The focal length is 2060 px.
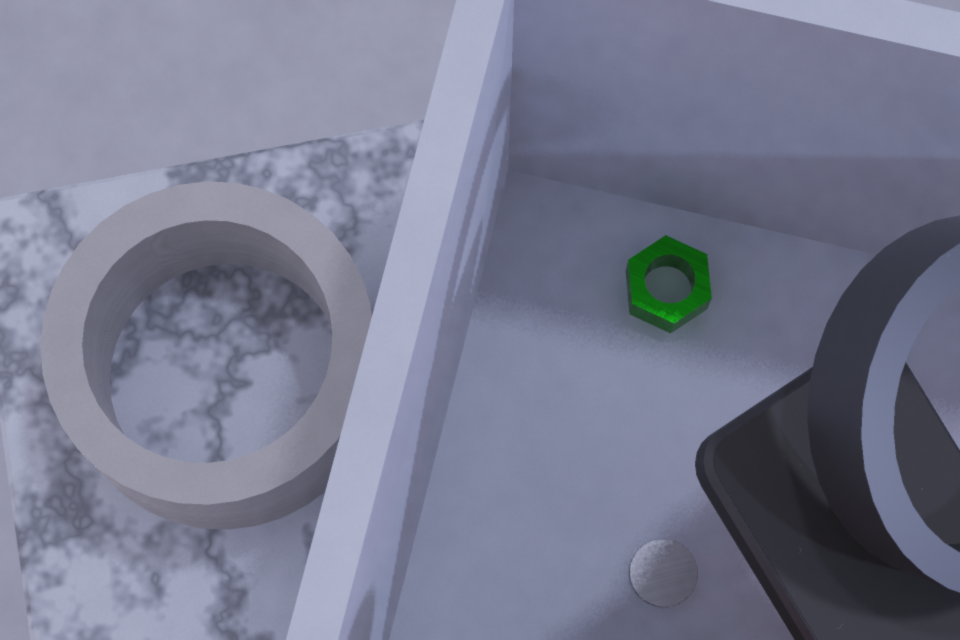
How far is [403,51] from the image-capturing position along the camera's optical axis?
1.575m

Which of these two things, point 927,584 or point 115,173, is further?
point 115,173

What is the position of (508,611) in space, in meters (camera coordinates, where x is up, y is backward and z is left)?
(-0.092, -0.650, -0.009)

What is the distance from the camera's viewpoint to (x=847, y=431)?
1.615 ft

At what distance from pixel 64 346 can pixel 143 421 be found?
0.053m

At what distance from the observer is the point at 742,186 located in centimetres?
64.8

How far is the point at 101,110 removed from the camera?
156.4 centimetres

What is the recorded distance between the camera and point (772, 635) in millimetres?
648

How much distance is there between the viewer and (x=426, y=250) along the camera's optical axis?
1.660 feet

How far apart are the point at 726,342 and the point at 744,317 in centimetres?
1.0

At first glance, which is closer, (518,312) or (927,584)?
(927,584)

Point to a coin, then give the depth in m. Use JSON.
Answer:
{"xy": [663, 573], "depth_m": 0.651}

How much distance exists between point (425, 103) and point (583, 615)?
953 mm

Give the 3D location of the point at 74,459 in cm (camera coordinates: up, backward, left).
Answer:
(-4.5, -66.6, 13.1)

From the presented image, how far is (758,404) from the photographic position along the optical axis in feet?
1.726

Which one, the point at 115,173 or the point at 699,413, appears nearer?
the point at 699,413

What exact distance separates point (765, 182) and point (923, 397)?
0.120 metres

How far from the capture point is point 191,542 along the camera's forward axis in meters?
0.659
